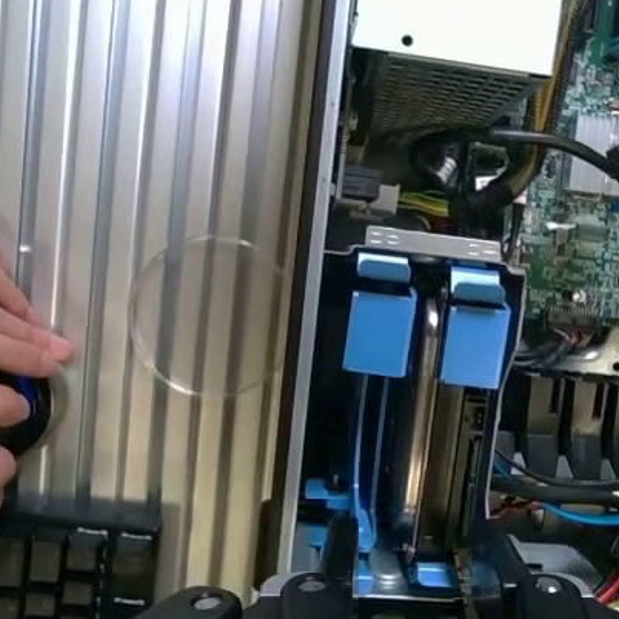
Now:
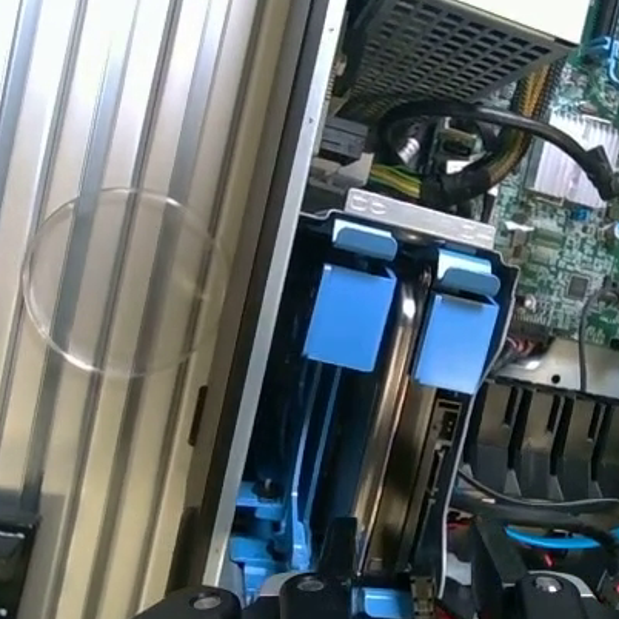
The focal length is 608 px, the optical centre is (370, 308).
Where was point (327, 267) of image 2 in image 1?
[355, 293]
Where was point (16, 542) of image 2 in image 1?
[145, 543]
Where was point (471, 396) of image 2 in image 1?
[498, 391]
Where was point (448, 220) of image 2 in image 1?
[455, 242]
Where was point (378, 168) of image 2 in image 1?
[406, 196]
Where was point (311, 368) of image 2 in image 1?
[360, 378]
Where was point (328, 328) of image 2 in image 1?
[361, 344]
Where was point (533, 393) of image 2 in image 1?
[576, 382]
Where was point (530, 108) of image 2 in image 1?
[541, 122]
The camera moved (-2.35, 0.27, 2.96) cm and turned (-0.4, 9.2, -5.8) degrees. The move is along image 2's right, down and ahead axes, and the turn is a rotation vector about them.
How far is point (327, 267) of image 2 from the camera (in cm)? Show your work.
Match in image 1: (355, 293)
Lens distortion: small
Without the rotation = (355, 293) rotated by (0.4, -9.2, 5.8) degrees = (258, 282)
Disparity in x = 258 - 327 = -69 px
Pixels from centre = 258 - 370 = -112 px
Depth = (focal length * move right - pixels from centre * move ahead) / disparity = (608 * (-2.35) - (-112) * 2.96) / (-69) = (-1428.8 - (-331.52)) / (-69) = -1097.28 / (-69) = 15.9 cm
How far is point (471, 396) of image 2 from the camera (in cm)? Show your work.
Match in image 1: (498, 391)
Lens distortion: small
Without the rotation = (498, 391) rotated by (0.4, -9.2, 5.8) degrees = (390, 392)
Disparity in x = 390 - 471 = -81 px
Pixels from centre = 390 - 370 = 20 px
Depth = (focal length * move right - pixels from centre * move ahead) / disparity = (608 * (-2.35) - 20 * 2.96) / (-81) = (-1428.8 - 59.2) / (-81) = -1488 / (-81) = 18.4 cm
